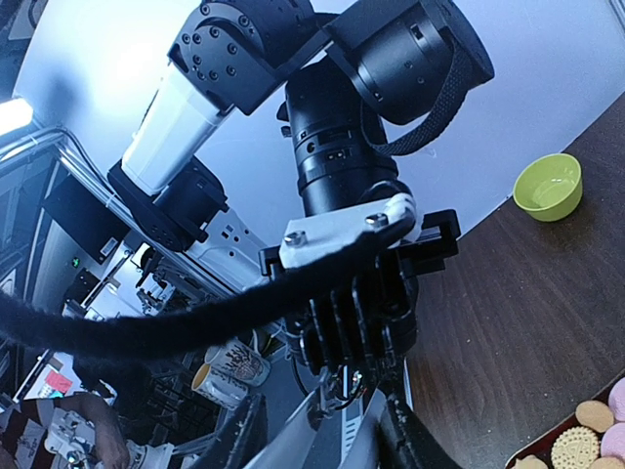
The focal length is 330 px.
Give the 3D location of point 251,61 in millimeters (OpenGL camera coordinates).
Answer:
(-34, 87, -152)

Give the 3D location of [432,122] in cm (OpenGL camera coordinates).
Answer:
(5.5, 5.2, -14.6)

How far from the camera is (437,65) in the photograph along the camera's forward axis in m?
0.128

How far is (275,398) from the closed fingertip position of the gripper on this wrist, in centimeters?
64.0

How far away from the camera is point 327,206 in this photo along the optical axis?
0.168 metres

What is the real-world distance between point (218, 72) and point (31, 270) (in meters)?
3.763

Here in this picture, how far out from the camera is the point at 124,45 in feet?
1.511

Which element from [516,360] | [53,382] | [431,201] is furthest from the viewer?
[53,382]

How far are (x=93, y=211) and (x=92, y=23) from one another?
443 millimetres

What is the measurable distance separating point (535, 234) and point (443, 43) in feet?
1.331

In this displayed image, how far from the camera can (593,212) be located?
13.51 inches

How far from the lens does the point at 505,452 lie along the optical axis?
252 millimetres

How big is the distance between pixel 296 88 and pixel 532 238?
0.410 m

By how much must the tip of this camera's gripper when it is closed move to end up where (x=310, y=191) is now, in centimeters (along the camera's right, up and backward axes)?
(-0.6, 7.6, -8.4)

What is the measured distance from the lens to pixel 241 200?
62.3 cm

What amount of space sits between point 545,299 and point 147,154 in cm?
46.8

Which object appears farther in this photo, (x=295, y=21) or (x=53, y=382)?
(x=53, y=382)

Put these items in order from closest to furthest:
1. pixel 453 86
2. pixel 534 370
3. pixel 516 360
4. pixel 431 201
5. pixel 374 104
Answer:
1. pixel 453 86
2. pixel 374 104
3. pixel 534 370
4. pixel 516 360
5. pixel 431 201

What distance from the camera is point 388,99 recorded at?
0.150 meters

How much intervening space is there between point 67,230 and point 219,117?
71.9 cm

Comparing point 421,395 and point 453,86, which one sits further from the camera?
point 421,395

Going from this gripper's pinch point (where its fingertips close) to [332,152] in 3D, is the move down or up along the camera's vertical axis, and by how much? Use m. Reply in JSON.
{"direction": "up", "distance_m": 0.096}

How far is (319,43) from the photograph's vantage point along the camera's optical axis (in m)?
0.148

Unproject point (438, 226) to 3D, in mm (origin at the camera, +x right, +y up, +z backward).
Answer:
(57, 3, -149)

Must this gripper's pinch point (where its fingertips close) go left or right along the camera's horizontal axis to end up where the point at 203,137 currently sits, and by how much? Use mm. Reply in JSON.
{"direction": "left", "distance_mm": 87}

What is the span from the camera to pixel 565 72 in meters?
0.434
